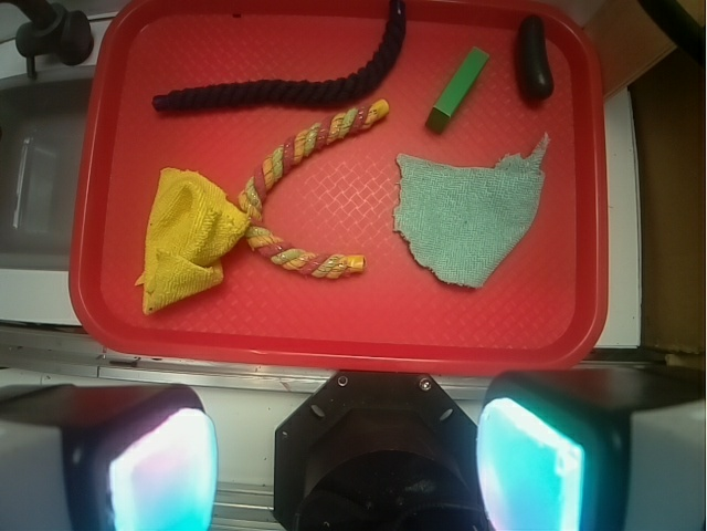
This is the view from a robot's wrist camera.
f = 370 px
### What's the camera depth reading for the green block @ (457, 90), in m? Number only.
0.272

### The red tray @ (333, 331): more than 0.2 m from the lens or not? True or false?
true

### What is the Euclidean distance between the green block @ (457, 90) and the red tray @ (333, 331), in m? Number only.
0.208

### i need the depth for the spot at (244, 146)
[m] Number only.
0.290

